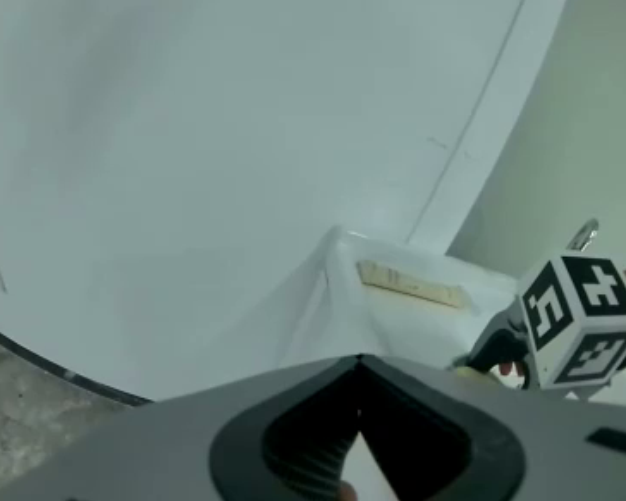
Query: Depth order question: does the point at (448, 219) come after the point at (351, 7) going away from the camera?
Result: yes
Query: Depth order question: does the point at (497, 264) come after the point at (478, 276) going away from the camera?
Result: yes
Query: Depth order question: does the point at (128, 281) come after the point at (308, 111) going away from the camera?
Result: yes
